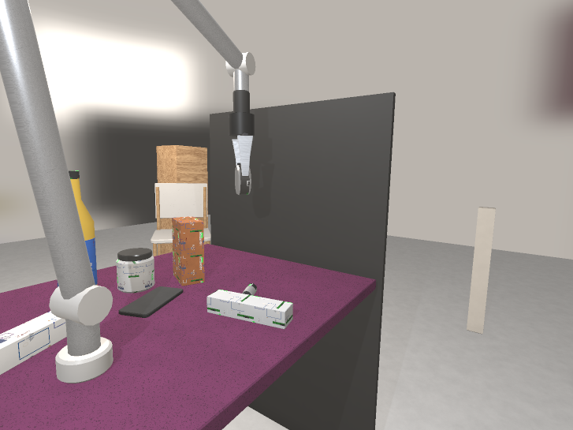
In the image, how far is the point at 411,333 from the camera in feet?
6.414

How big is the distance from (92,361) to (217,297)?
26.2 centimetres

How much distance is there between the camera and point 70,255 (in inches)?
17.05

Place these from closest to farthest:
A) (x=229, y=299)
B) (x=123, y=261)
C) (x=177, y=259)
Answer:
(x=229, y=299) < (x=123, y=261) < (x=177, y=259)

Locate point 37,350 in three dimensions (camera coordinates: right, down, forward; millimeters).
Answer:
(-415, 225, 525)

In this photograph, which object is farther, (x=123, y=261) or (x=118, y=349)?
(x=123, y=261)

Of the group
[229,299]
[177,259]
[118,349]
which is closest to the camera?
[118,349]

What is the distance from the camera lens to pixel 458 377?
1547 millimetres

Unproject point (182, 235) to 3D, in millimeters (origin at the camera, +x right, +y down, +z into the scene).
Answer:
(-272, 52, 821)

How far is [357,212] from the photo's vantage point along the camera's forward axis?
0.965m

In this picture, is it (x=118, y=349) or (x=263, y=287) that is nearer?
(x=118, y=349)

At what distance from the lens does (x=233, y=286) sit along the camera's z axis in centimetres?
84.4

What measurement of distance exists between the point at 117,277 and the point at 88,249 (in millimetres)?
120

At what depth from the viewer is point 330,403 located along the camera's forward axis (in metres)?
1.095

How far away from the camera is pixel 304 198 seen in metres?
1.064

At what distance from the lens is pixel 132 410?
1.345 ft

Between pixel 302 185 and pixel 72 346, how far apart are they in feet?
2.505

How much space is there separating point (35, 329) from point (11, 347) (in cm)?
4.3

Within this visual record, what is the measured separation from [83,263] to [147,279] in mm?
368

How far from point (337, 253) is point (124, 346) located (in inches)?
25.79

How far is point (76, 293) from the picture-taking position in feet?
1.468

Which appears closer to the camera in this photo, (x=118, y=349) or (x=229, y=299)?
(x=118, y=349)

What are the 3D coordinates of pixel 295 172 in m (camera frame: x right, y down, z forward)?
(0.030, -0.148, 1.074)
